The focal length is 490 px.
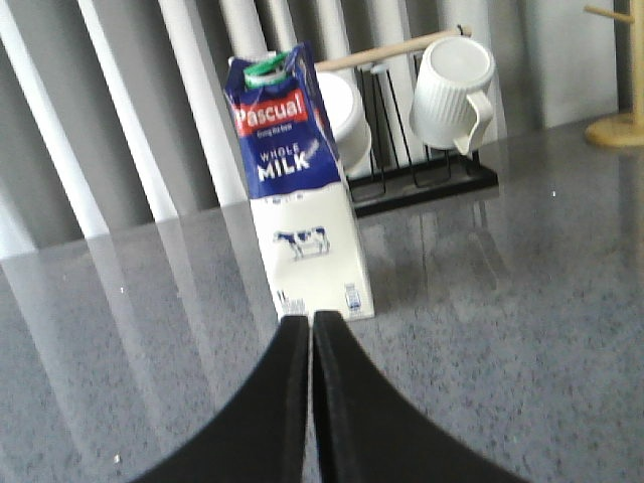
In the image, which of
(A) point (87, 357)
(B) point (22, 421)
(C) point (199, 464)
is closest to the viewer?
(C) point (199, 464)

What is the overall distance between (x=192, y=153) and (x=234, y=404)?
0.737 meters

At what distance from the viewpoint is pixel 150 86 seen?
72.1 cm

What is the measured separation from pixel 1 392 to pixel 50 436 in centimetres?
10.1

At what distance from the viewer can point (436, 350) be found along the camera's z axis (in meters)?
0.323

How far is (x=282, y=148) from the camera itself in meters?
0.333

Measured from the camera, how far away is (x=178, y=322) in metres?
0.441

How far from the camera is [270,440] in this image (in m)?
0.066

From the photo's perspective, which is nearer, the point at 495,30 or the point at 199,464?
the point at 199,464

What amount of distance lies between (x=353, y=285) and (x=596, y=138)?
1.463 feet

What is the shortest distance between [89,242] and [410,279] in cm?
56.0

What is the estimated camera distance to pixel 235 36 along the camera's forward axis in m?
0.681

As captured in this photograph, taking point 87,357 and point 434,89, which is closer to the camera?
point 87,357

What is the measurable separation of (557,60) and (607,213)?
0.365m

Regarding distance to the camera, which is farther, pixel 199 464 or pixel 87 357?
pixel 87 357

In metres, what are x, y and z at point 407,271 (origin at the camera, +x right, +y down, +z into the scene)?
(0.074, 0.046, 0.435)

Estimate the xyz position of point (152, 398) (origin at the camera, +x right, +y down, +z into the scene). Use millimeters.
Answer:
(-118, 124, 344)

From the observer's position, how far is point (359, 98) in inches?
20.33

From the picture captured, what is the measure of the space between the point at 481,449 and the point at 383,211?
36.2 cm

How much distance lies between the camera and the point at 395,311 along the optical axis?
14.90 inches

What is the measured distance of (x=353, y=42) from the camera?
714mm

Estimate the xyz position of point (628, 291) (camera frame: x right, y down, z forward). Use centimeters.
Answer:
(20.6, 4.9, 33.5)

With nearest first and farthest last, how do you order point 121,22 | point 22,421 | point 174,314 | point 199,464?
point 199,464
point 22,421
point 174,314
point 121,22
